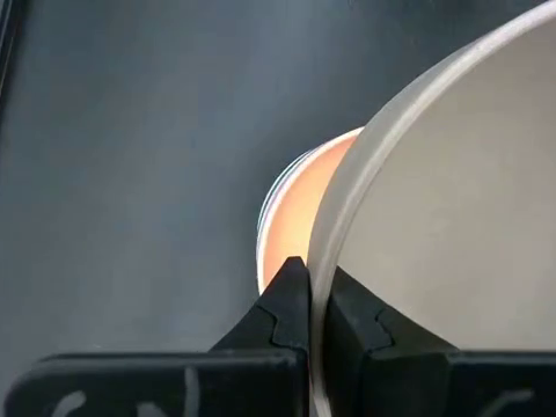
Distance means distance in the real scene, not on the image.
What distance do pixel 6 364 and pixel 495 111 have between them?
446mm

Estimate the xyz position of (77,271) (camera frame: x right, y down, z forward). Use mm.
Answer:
(-190, 59, 349)

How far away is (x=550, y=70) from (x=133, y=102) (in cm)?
31.6

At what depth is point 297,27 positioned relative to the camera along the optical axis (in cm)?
33.6

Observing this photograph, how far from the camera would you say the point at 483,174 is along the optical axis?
4.76 inches

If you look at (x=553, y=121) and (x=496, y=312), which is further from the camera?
(x=496, y=312)

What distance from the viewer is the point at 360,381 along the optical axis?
0.206 ft

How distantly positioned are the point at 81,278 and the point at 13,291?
6.6 centimetres

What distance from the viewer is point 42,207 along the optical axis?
34.3cm

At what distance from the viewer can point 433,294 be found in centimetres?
13.3

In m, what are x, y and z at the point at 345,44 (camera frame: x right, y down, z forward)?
(0.061, -0.148, 0.339)

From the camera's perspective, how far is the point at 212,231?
13.80 inches

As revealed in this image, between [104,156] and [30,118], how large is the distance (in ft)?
0.242

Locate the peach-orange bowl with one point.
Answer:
[300, 203]

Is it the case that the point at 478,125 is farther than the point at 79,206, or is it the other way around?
the point at 79,206

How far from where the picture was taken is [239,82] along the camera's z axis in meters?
0.339

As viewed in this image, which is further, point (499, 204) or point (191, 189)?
point (191, 189)

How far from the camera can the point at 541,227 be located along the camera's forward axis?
132mm
